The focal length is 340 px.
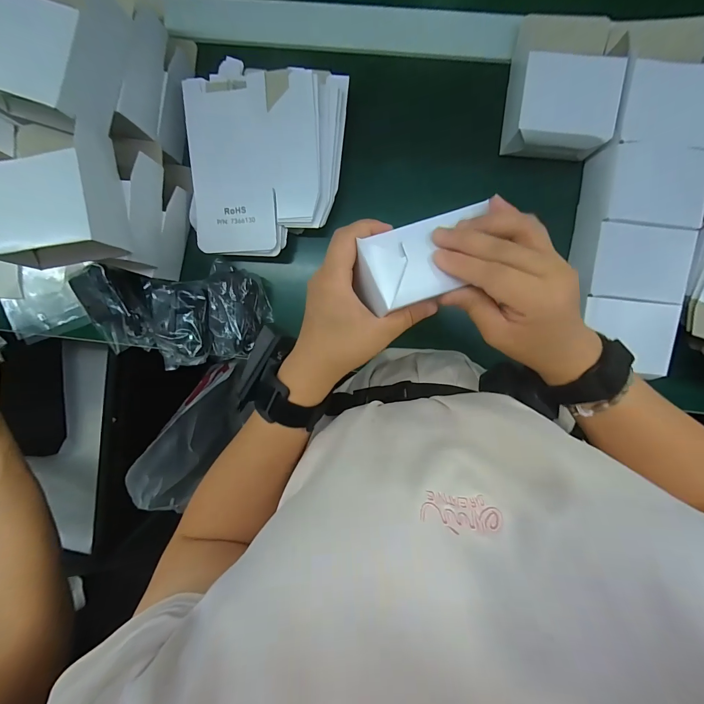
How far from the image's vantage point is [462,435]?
218 millimetres

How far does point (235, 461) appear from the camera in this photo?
28.8 cm

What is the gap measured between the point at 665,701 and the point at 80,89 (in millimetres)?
517

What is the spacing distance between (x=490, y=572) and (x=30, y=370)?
3.548 feet

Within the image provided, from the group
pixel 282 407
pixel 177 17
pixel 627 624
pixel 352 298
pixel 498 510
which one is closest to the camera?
pixel 627 624

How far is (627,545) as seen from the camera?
0.447 ft

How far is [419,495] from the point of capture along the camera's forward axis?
16.6 cm

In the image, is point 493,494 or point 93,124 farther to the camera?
point 93,124

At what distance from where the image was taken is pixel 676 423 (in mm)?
253

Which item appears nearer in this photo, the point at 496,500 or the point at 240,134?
the point at 496,500

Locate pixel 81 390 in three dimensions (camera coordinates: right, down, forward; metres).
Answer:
(-0.754, 0.106, 0.944)

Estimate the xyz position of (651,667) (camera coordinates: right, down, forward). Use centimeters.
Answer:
(9.9, 10.5, 11.2)

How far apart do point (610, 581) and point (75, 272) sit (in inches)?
22.97

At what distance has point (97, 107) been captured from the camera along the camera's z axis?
1.041 feet

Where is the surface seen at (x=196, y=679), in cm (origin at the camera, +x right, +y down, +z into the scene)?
(-5.8, 12.2, 12.6)

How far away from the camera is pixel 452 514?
0.534 ft

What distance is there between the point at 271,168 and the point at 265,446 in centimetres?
31.5

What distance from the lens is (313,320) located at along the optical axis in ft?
0.81

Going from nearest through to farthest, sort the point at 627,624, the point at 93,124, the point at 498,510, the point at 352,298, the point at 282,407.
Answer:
the point at 627,624 → the point at 498,510 → the point at 352,298 → the point at 282,407 → the point at 93,124

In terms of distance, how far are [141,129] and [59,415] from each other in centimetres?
89.7

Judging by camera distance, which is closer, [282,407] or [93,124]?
[282,407]

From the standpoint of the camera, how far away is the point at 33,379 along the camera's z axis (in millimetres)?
835

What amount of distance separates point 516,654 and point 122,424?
69.6 centimetres
